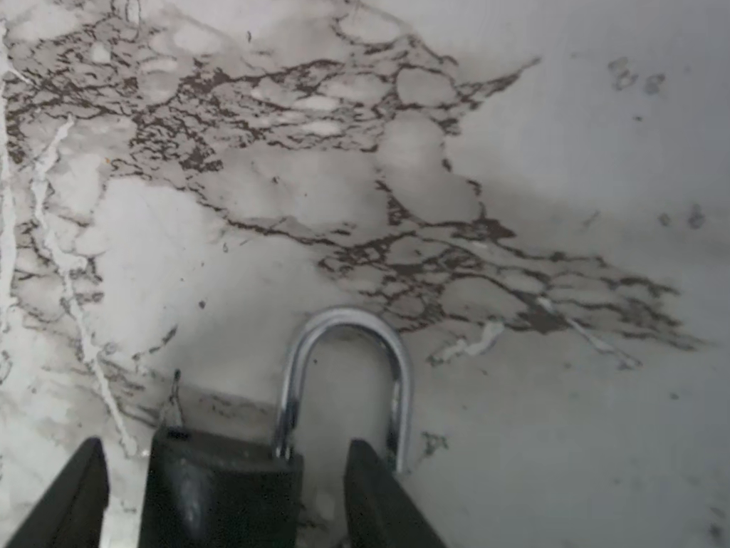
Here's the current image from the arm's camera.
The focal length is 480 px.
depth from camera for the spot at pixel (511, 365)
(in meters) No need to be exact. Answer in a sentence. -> The camera is 0.11 metres from the spot at pixel (511, 365).
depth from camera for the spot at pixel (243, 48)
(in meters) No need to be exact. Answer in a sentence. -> The camera is 0.11 metres from the spot at pixel (243, 48).
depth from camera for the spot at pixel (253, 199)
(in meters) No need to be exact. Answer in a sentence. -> The camera is 0.11 metres from the spot at pixel (253, 199).
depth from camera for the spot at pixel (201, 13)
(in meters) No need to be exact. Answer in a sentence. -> The camera is 0.11 metres from the spot at pixel (201, 13).
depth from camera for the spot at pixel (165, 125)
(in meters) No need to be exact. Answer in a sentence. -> The camera is 0.11 metres from the spot at pixel (165, 125).
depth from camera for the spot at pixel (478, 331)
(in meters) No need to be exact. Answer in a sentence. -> The camera is 0.11 metres from the spot at pixel (478, 331).
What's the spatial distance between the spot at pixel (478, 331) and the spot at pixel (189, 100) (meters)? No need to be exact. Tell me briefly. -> Close to 0.08 metres.
